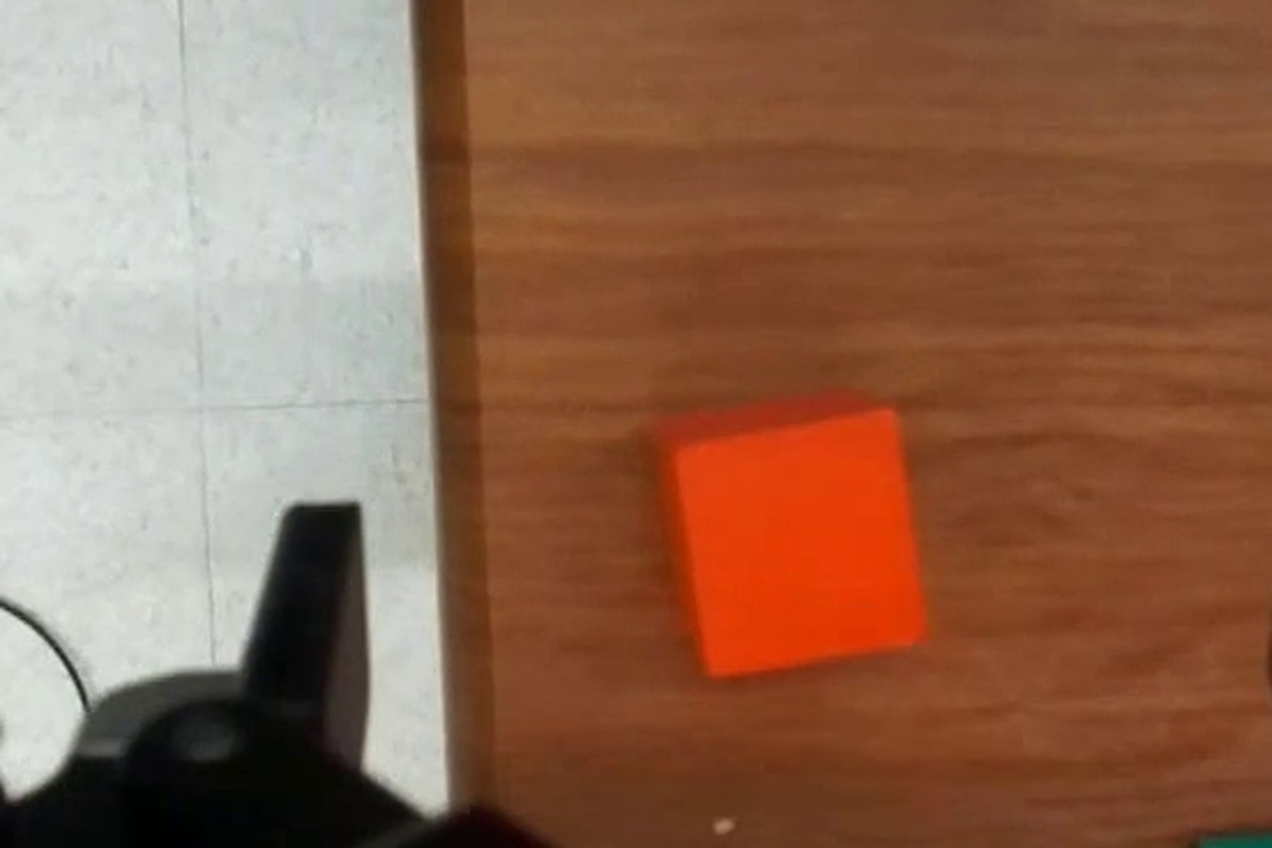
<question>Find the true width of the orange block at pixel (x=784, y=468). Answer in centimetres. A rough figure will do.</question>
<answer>3 cm</answer>
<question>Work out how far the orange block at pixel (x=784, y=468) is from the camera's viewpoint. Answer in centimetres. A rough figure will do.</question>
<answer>21 cm</answer>
